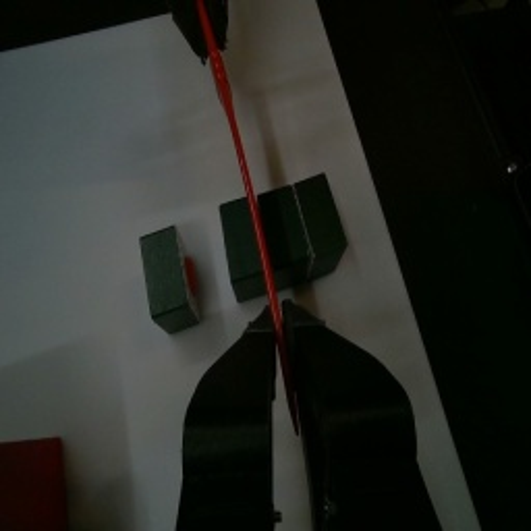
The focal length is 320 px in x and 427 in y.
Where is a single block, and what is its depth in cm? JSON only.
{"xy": [171, 281], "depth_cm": 17.0}
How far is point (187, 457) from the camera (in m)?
0.07
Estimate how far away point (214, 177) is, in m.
0.23
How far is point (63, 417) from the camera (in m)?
0.18
